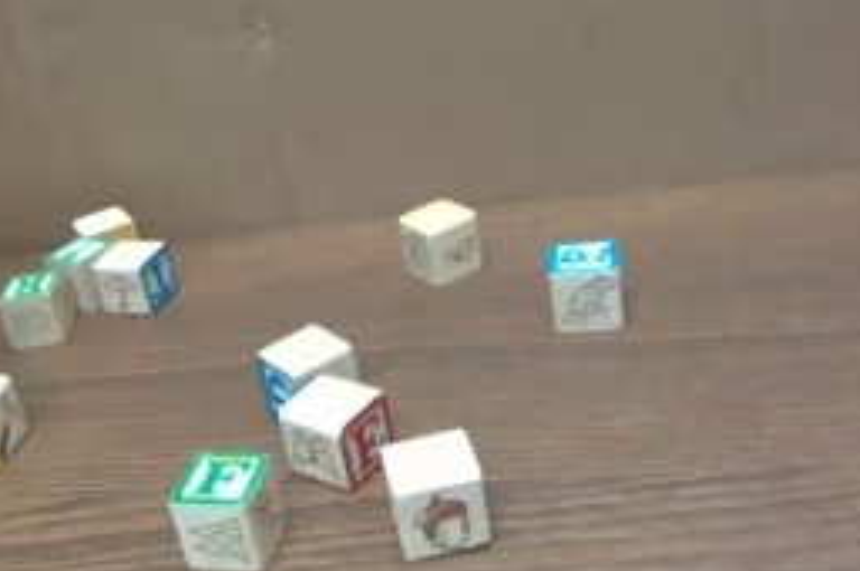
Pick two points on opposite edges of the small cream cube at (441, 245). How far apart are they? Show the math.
True size ~ 4.2 cm
Endpoints: (433, 201), (448, 284)
Apparent size = sqrt((448 - 433)**2 + (284 - 201)**2) = 84 px
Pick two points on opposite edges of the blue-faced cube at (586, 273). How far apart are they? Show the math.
True size ~ 4.0 cm
Endpoints: (586, 240), (586, 330)
Apparent size = 330 - 240 = 90 px
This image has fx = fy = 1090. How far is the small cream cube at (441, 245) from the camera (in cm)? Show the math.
Depth = focal length * true size / apparent size = 1090 * 4.2 / 84 = 54.5 cm
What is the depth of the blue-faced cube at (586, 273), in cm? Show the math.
Depth = focal length * true size / apparent size = 1090 * 4.0 / 90 = 48.4 cm
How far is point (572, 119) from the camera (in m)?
0.599
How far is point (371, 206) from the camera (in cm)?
64.7
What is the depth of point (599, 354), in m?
0.466
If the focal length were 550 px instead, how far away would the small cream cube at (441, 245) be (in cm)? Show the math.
Depth = focal length * true size / apparent size = 550 * 4.2 / 84 = 27.5 cm
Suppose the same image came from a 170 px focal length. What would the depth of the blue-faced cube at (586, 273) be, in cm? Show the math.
Depth = focal length * true size / apparent size = 170 * 4.0 / 90 = 7.6 cm
